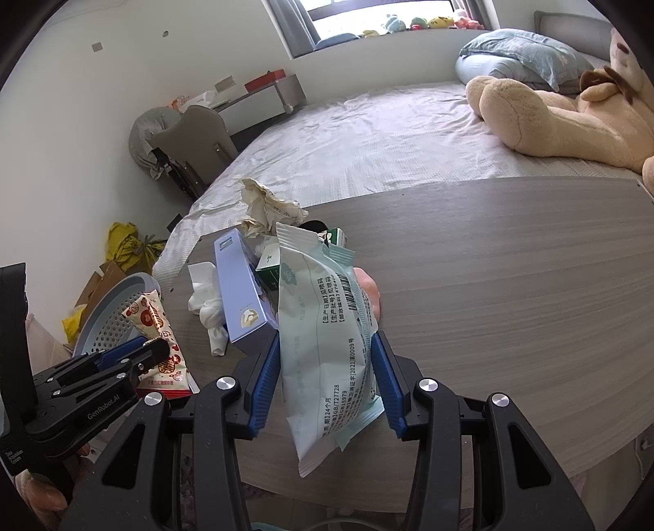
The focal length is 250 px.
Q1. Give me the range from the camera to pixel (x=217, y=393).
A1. Roughly 0.066 meters from the viewpoint.

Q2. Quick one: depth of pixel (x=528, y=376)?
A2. Close to 0.113 meters.

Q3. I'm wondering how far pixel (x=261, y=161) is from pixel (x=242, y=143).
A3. Approximately 0.667 meters.

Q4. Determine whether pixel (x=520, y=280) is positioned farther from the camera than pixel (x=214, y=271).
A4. No.

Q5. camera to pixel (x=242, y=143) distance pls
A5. Roughly 1.333 meters from the viewpoint.

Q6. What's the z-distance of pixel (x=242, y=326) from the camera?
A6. I'd say 0.166 meters.

